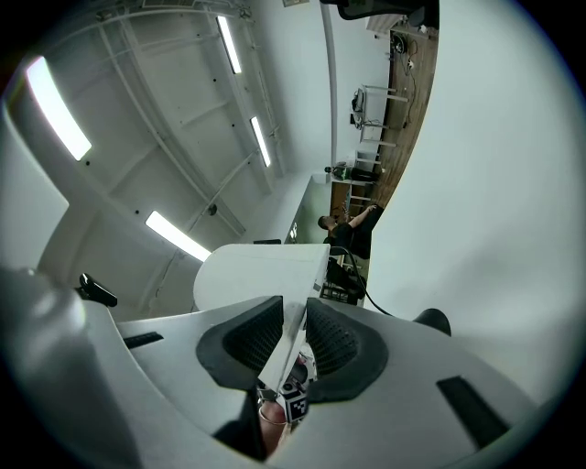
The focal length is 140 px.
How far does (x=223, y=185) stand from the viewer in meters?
2.424

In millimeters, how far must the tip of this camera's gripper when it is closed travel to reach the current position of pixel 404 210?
438

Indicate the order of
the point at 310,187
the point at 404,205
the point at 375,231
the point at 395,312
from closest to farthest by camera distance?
the point at 395,312
the point at 404,205
the point at 375,231
the point at 310,187

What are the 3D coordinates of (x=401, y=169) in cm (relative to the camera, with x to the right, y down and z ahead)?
(176.4, -102.2, 184.9)

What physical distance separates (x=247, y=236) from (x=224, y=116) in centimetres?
296.9

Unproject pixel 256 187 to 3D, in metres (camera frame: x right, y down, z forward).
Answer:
(-1.174, -1.335, 4.074)

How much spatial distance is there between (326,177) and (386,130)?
2400mm

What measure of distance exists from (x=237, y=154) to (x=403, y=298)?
12.330 feet

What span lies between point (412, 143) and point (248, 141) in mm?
3309

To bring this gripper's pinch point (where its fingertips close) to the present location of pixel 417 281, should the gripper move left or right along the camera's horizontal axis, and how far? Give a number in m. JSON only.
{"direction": "right", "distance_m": 0.263}

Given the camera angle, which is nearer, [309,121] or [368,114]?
[368,114]

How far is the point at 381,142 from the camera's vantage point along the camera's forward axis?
2.186 meters

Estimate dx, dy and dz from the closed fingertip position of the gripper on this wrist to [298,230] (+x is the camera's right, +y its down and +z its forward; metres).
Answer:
(0.143, -0.065, 6.036)

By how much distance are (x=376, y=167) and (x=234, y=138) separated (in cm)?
396.2

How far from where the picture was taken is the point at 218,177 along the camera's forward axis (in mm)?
2675

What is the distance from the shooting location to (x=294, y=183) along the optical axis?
181.63 inches

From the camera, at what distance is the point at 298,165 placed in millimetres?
4652

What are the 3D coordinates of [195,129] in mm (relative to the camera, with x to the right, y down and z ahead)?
(-1779, -1808, 1826)

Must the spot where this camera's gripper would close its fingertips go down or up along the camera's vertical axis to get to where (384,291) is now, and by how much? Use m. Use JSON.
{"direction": "down", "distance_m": 0.142}

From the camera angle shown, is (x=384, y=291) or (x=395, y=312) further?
(x=384, y=291)

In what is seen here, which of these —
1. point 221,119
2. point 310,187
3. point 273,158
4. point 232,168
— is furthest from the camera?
point 310,187

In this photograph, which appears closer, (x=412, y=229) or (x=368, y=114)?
(x=412, y=229)

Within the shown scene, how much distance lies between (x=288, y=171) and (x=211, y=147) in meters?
3.090

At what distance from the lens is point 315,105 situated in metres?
2.818

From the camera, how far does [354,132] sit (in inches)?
126.09

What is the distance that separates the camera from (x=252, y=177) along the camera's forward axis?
3.736 m

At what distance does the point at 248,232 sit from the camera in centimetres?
378.4
